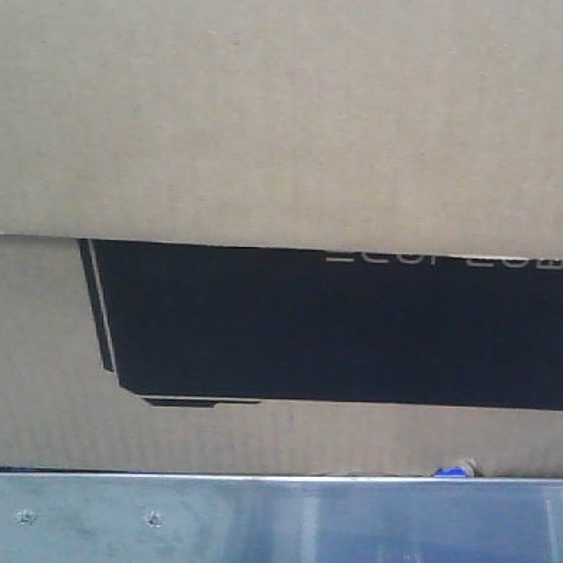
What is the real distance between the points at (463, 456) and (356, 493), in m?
0.05
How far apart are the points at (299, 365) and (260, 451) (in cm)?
4.9
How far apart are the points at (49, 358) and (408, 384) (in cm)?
13.8
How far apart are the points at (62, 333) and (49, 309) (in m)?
0.01
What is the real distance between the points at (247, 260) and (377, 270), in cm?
4.6
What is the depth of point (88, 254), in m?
0.25
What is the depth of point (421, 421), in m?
0.28
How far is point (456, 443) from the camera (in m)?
0.29
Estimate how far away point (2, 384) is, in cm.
27.7
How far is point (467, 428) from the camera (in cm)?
28.6
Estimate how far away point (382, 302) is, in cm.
25.6
